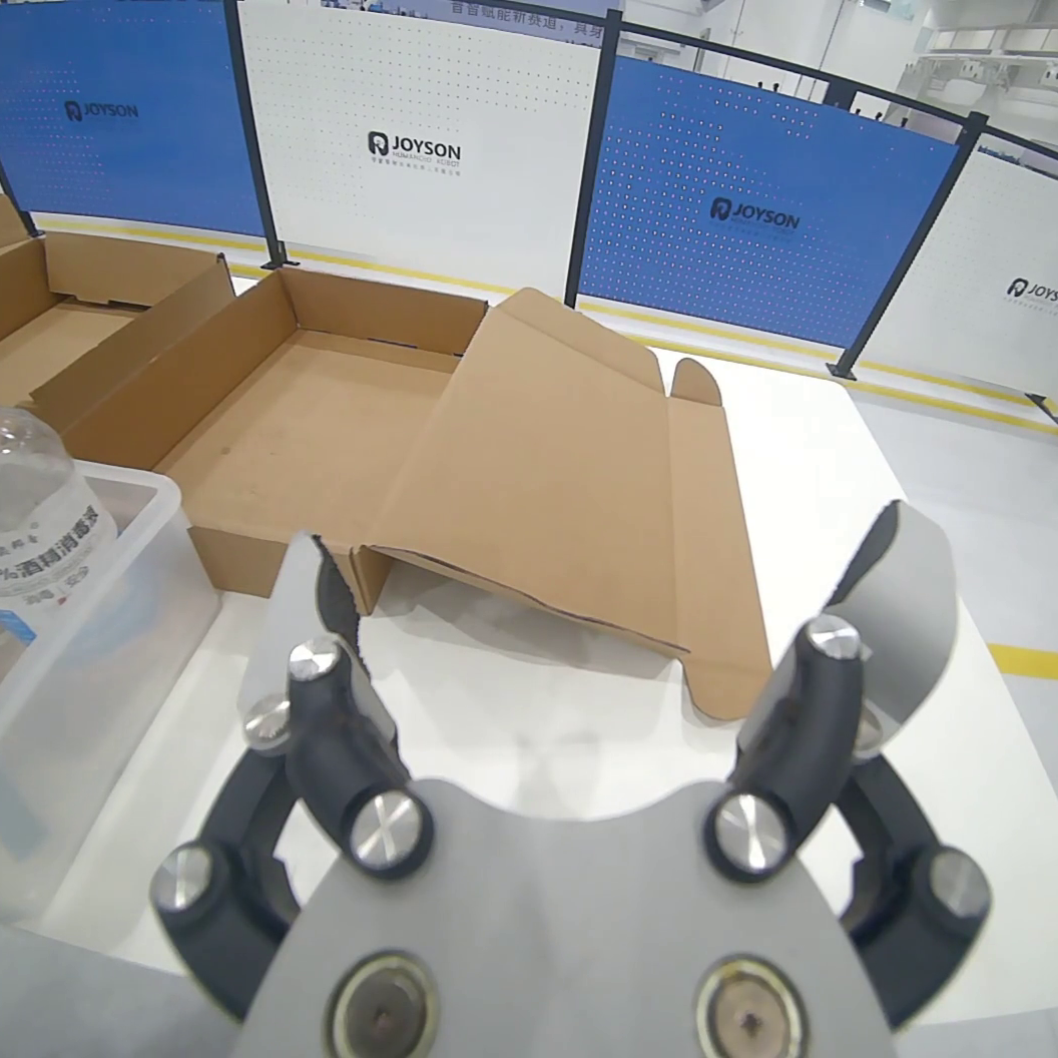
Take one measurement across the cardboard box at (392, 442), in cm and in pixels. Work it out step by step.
Physical span ≈ 48.2 cm
Edge pixels: (129, 374), (745, 535)
Span in pixels = √((745 − 129)² + (535 − 374)²) = 637 px
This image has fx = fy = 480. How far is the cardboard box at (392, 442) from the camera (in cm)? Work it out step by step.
Depth = focal length × physical span ÷ span in pixels = 480 × 48.2 ÷ 637 = 36.3 cm
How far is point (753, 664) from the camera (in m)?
0.316
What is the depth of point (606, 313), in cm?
243.2
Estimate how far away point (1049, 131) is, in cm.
218.9
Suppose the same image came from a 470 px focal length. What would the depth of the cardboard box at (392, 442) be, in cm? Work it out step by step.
Depth = focal length × physical span ÷ span in pixels = 470 × 48.2 ÷ 637 = 35.6 cm
